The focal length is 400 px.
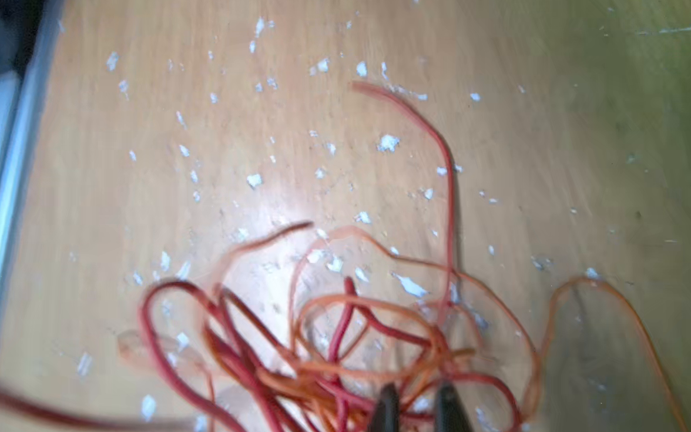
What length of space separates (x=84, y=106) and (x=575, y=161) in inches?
12.33

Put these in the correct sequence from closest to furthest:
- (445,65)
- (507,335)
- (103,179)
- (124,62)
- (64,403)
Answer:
(507,335)
(445,65)
(64,403)
(103,179)
(124,62)

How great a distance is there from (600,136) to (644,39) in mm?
60

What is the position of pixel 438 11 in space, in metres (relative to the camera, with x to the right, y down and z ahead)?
(0.057, -0.117, 0.226)

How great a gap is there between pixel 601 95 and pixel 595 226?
66 mm

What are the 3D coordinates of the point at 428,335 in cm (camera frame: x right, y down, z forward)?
(3.9, 5.0, 18.1)

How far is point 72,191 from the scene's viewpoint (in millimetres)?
276

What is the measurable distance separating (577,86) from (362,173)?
0.122m

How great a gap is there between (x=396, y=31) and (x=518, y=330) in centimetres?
17.2

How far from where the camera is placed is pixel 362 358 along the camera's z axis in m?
0.189

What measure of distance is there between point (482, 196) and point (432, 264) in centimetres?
4.0

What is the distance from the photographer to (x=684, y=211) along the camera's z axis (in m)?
0.155

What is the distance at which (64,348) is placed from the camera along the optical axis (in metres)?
0.245

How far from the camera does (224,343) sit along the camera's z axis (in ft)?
0.695

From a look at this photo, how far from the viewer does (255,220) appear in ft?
0.747

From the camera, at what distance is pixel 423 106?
212 millimetres

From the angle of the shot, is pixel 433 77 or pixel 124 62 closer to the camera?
pixel 433 77

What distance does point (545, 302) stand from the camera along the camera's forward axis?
16.7cm

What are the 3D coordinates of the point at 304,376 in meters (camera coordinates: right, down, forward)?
(-0.016, 0.067, 0.192)

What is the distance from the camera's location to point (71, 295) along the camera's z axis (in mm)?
253

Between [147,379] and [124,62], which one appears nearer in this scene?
[147,379]

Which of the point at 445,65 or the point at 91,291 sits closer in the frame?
the point at 445,65

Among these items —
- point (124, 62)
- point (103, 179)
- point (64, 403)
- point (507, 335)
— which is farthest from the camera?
point (124, 62)
